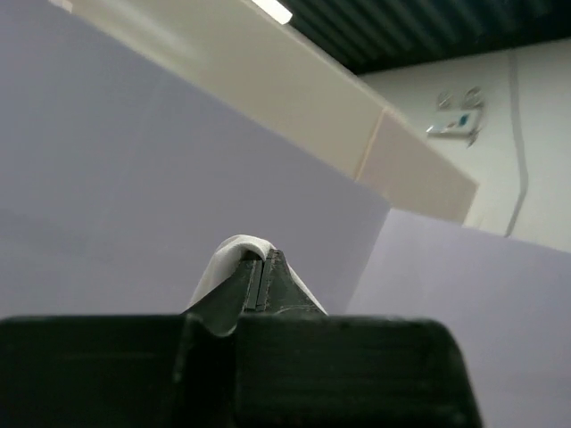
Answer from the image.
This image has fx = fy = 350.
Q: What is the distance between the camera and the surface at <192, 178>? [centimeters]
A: 69.9
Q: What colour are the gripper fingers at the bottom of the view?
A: The gripper fingers are black.
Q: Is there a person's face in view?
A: No, there is no person's face in view.
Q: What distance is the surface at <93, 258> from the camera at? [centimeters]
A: 66.6
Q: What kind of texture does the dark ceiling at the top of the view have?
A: It has a ribbed texture made of parallel ridges.
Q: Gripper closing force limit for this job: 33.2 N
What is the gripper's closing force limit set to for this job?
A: 33.2 N
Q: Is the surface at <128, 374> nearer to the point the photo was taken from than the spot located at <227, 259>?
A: yes
